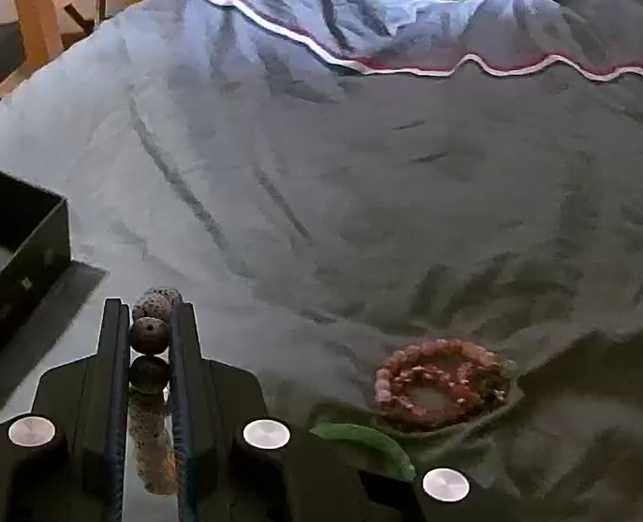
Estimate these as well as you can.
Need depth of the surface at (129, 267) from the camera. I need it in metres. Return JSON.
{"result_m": 0.387}
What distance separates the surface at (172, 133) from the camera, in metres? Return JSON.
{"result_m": 0.454}
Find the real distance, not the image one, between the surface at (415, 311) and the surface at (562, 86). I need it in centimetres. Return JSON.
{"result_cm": 25.7}
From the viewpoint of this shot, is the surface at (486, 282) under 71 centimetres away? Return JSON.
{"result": true}
